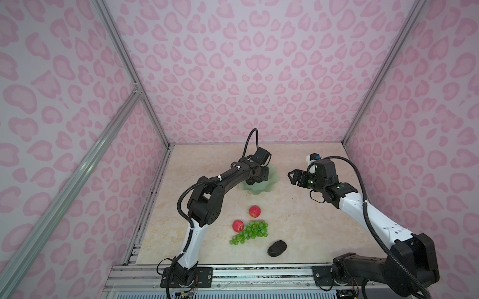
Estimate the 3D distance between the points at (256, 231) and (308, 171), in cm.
34.7
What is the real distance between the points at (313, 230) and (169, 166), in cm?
87.5
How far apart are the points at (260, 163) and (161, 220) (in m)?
0.57
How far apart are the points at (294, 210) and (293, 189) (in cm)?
11.6
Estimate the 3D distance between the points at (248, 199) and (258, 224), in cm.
17.6
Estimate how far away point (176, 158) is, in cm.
116.7
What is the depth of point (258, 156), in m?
0.79
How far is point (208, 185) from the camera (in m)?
0.60
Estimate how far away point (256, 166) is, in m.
0.74
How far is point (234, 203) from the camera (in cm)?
96.0
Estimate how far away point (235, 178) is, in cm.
64.4
